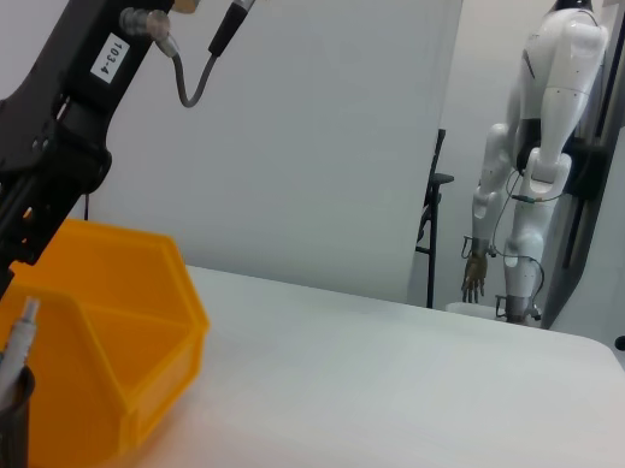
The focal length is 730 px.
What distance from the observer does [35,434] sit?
1.371ft

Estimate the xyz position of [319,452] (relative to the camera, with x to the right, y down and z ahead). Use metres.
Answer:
(0.005, 0.149, 0.496)

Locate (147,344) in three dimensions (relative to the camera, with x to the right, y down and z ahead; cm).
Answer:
(-11.9, 8.0, 52.4)

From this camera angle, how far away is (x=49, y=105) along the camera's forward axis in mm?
346

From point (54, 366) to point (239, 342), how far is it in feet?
0.887

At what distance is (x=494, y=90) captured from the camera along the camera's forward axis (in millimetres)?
2706

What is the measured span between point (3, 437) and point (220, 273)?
534mm

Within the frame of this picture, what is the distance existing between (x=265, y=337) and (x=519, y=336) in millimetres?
274

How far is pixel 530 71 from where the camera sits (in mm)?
1980

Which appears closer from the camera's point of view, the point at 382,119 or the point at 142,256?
the point at 142,256

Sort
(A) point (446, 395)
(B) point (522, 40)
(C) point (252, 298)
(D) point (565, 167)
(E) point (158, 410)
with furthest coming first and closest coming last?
(B) point (522, 40) > (D) point (565, 167) > (C) point (252, 298) > (A) point (446, 395) > (E) point (158, 410)

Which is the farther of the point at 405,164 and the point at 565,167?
the point at 565,167

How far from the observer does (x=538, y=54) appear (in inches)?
75.60

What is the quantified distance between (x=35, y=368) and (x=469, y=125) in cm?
250.5

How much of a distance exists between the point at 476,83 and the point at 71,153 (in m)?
2.522

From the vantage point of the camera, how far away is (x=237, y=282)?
81.2 cm

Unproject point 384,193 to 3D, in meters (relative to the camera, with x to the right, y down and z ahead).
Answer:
(0.082, -0.046, 0.832)

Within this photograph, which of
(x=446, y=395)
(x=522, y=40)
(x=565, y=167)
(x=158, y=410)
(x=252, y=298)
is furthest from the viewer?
(x=522, y=40)

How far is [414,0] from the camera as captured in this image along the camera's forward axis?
77.8 centimetres

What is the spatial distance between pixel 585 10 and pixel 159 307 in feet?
5.778

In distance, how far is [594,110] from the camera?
1972 mm

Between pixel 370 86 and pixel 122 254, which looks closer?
pixel 122 254

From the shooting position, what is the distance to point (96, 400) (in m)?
0.398
